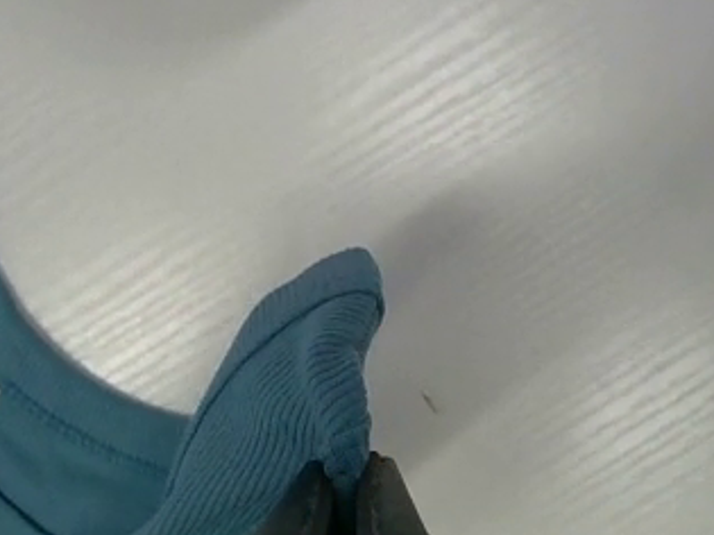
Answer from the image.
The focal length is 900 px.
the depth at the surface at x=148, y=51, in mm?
234 mm or so.
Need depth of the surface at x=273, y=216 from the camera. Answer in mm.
Around 234 mm.
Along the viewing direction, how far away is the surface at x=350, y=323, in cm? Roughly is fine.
The surface at x=350, y=323 sits about 21 cm away.
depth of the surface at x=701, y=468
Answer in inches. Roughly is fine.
Maybe 9 in.
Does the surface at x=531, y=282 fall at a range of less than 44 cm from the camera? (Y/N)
Y
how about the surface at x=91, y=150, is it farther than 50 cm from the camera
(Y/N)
N
